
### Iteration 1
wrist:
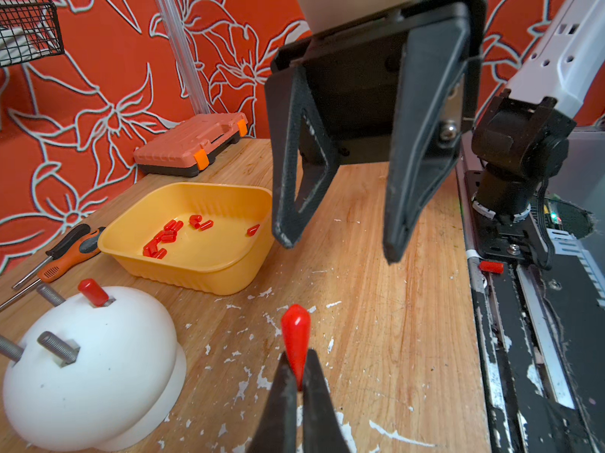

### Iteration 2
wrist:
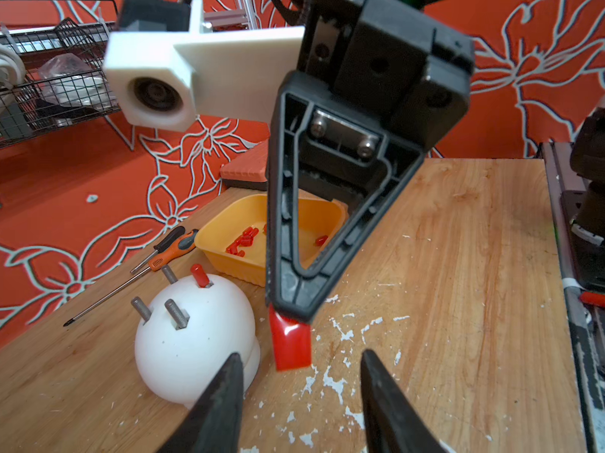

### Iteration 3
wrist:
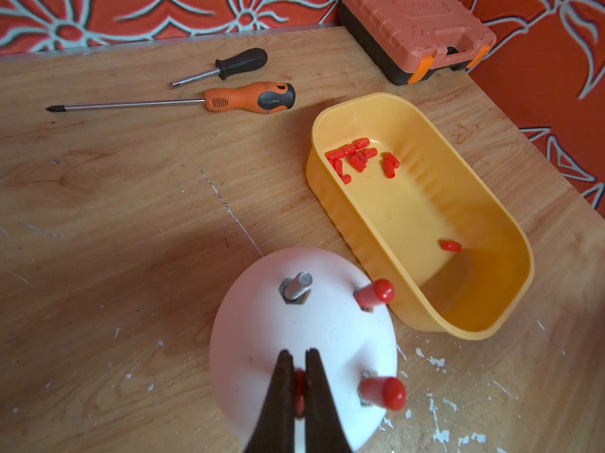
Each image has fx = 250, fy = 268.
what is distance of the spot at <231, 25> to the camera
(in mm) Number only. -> 390
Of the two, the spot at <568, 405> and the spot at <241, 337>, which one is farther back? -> spot at <568, 405>
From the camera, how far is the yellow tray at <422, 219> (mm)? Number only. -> 327
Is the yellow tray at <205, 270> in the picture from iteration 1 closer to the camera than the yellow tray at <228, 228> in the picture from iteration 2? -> yes
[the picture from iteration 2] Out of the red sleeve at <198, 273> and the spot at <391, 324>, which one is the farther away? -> spot at <391, 324>
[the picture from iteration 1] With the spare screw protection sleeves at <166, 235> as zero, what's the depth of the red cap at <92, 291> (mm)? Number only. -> -233
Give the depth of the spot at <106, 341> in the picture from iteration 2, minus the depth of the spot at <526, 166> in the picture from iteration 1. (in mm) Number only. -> 87
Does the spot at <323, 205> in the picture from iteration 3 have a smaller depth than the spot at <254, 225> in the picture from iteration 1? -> yes
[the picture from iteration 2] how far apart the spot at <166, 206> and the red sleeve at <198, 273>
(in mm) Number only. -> 479
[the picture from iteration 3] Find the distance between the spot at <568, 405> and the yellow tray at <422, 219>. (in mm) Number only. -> 236
